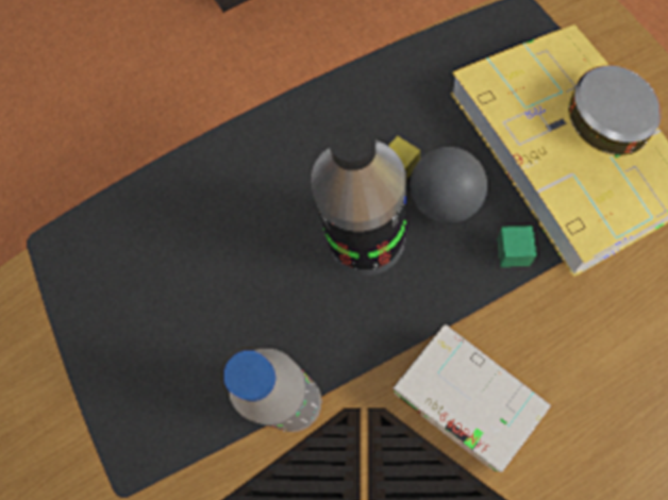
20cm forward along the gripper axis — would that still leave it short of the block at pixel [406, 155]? yes
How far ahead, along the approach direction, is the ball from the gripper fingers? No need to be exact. around 38cm
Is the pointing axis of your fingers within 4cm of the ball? no
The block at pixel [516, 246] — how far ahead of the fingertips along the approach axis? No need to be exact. around 37cm
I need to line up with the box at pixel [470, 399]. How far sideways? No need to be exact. right by 8cm
